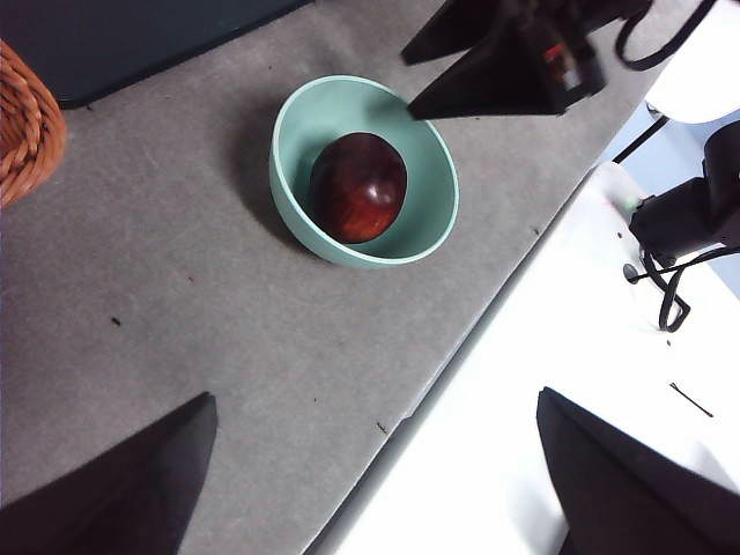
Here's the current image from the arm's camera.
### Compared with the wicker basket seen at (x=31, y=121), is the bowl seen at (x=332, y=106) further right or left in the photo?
right

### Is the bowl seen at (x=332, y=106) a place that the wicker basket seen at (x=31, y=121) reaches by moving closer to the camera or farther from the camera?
farther

